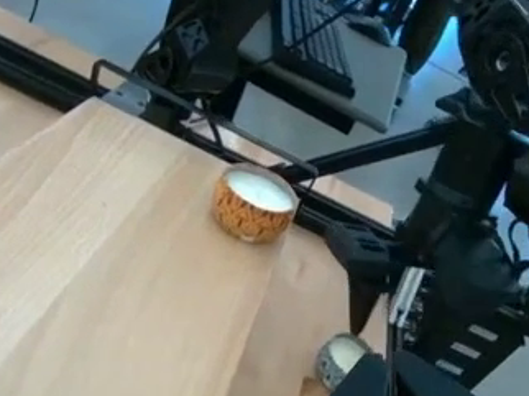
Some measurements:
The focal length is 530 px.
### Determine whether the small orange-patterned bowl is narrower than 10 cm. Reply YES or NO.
YES

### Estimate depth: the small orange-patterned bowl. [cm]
39.3 cm

